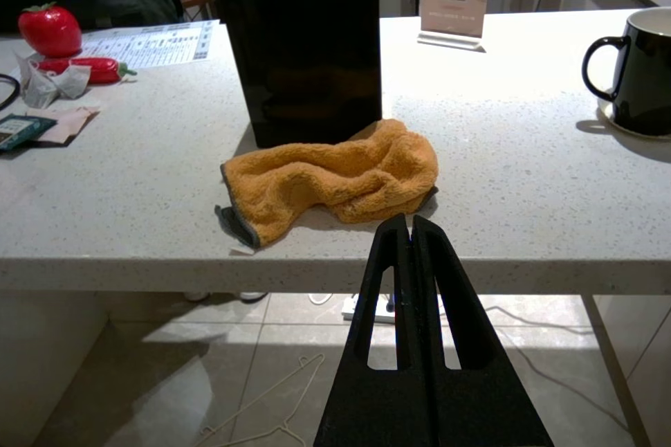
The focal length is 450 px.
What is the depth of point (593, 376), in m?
1.164
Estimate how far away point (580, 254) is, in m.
0.328
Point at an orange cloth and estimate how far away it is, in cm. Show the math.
Pixel: (368, 175)
Edges: (217, 210), (435, 157)
Apparent span = sqrt((435 - 217)^2 + (210 - 157)^2) = 224 px
Real span ≈ 18.2 cm
Distance = focal length * real span / apparent span = 450 * 18.2 / 224 = 36.6 cm
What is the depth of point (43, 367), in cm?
107.3
